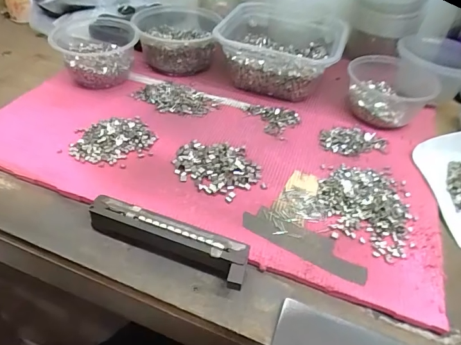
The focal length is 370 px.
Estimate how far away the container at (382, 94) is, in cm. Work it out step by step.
Endpoints: (347, 91), (440, 91)
Actual size ≈ 12.9 cm
Size in pixels = 440 − 347 = 93 px
Distance from the camera = focal length × actual size / size in pixels = 370 × 12.9 / 93 = 51.3 cm
